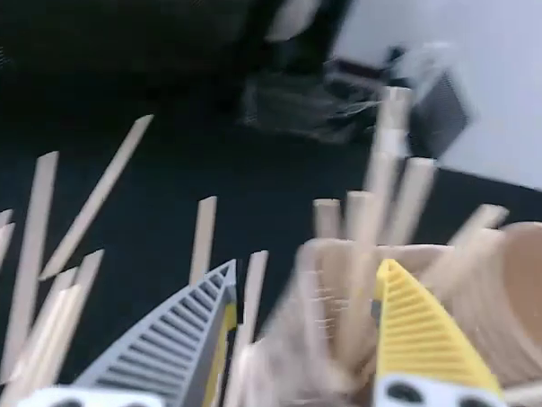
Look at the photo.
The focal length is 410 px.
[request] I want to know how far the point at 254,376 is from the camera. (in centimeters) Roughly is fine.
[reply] About 29 centimeters from the camera.
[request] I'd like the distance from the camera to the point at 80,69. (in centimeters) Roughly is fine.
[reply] Depth: 45 centimeters.
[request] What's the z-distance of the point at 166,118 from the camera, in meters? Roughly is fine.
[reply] 0.44 meters, roughly.
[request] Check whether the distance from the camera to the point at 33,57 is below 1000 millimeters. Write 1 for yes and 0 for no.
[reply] 1
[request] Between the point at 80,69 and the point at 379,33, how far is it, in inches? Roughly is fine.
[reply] That's roughly 70 inches.
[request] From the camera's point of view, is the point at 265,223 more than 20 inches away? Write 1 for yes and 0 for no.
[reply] 0
